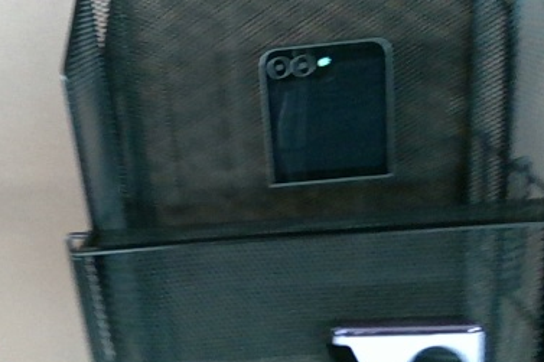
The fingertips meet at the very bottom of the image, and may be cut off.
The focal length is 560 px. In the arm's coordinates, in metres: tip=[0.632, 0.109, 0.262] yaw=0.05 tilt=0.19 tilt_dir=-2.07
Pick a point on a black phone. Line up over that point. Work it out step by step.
Black phone: pixel (326, 95)
Going straight down, the gripper lands at: (216, 139)
Offset right in the image ≈ 0.067 m
Offset up in the image ≈ 0.048 m
Image right, in the arm's axes = (cos(yaw), sin(yaw)) = (cos(0.05), sin(0.05)) = (0.999, 0.050)
Image up, in the arm's axes = (-sin(yaw), cos(yaw)) = (-0.050, 0.999)
Move = offset right · image right + offset up · image up = 0.067 · (0.999, 0.050) + 0.048 · (-0.050, 0.999) = (0.065, 0.051) m
Goal = tip + move = (0.632, 0.109) + (0.065, 0.051) = (0.697, 0.160) m
Distance to move = √(0.065² + 0.051²) = 0.083 m
Lined up before moving (within 0.02 m)? 0.083 ≥ 0.02, so no
